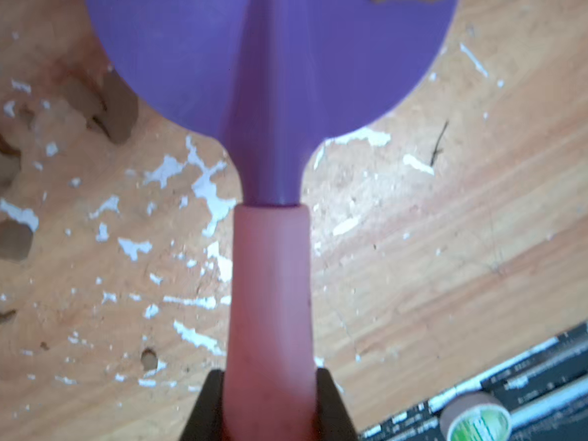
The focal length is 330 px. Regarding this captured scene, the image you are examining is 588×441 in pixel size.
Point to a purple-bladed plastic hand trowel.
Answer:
(266,40)

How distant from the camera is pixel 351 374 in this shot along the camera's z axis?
0.224m

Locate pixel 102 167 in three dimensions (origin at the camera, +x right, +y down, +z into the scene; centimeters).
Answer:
(-9.2, -2.4, 15.2)

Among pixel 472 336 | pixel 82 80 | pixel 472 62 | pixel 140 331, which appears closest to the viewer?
pixel 82 80

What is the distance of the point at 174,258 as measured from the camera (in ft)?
0.573

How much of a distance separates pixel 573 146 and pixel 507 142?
3.7cm

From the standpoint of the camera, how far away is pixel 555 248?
21.0 cm

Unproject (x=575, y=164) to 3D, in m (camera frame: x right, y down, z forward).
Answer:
(0.148, -0.029, 0.191)

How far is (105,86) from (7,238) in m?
0.090

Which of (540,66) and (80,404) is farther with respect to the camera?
(80,404)

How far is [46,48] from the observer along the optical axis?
0.130 meters

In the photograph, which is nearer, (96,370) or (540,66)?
(540,66)

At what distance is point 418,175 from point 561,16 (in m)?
0.090

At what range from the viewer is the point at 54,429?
0.672 feet

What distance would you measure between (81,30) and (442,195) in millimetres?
188

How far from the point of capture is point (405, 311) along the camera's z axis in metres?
0.211

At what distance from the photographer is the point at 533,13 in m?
0.158

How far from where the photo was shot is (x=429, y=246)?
197 millimetres
